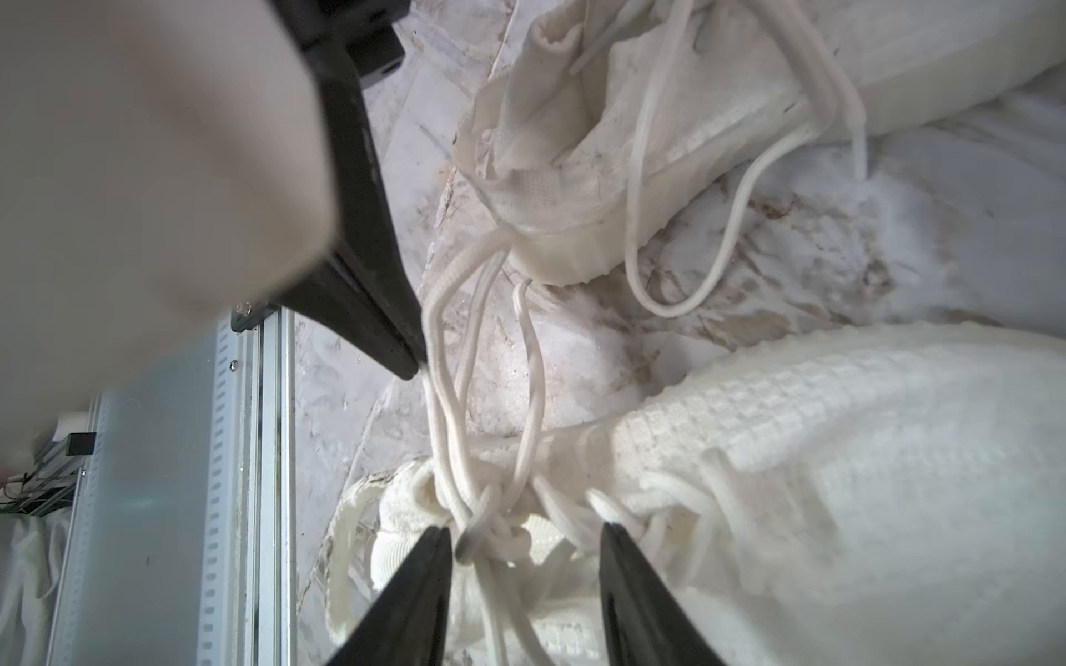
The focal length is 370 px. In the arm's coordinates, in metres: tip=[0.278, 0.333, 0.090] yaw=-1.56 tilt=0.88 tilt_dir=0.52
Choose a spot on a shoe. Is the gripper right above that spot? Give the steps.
Shoe: at (834, 489)
Spot straight below the gripper: (614, 505)
Gap right in the picture ≈ 0.070 m
Gap up in the picture ≈ 0.012 m
Picture right, in the arm's axes = (cos(yaw), sin(yaw)) = (cos(-1.56), sin(-1.56)) = (0.011, -1.000)
Picture up, in the arm's axes = (-sin(yaw), cos(yaw)) = (1.000, 0.011)
Move = gap right × picture right + gap up × picture up = 0.070 × (0.011, -1.000) + 0.012 × (1.000, 0.011) = (0.013, -0.070) m
Target = tip + move = (0.278, 0.333) + (0.013, -0.070) = (0.291, 0.263) m
Distance to move = √(0.013² + (-0.070)²) = 0.071 m
Lined up (within 0.02 m)? 0.071 ≥ 0.02, so no
